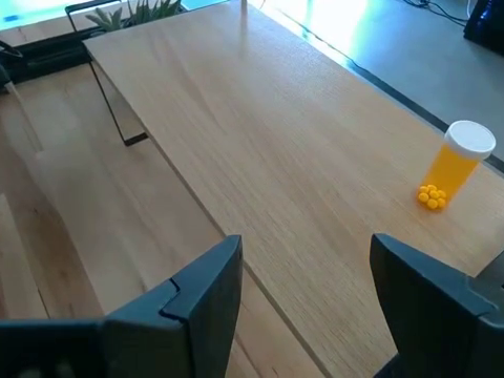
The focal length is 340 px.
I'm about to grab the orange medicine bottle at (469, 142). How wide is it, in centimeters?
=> ~2.4 centimeters
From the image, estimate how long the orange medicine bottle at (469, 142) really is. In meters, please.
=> ~0.063 meters
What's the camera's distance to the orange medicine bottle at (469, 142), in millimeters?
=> ~190 millimeters
